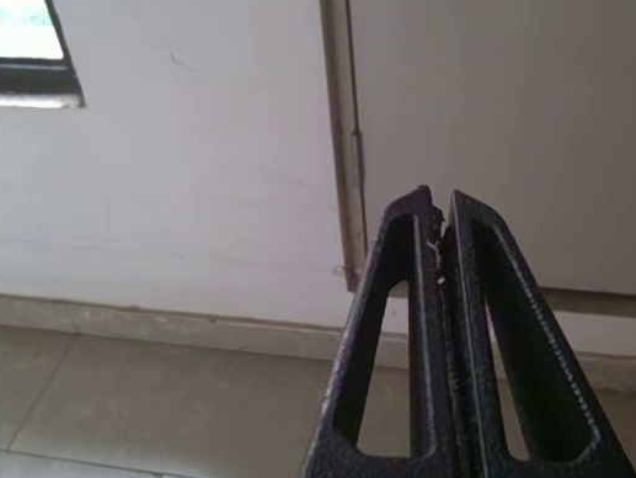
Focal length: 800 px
distance camera to the point at [572, 165] ... 1177 millimetres
3D distance between the point at [140, 181] and the point at [554, 163] ... 672 millimetres
farther of the point at [554, 163] and the point at [140, 181] ... the point at [140, 181]
closer one (the point at [385, 116], the point at [74, 288]) ... the point at [385, 116]
the point at [604, 142] camera depth ... 1140 millimetres
3D dist the point at [572, 165] to the point at [74, 288] ... 965 millimetres
lens-to-point at [266, 430] distance ... 1422 millimetres
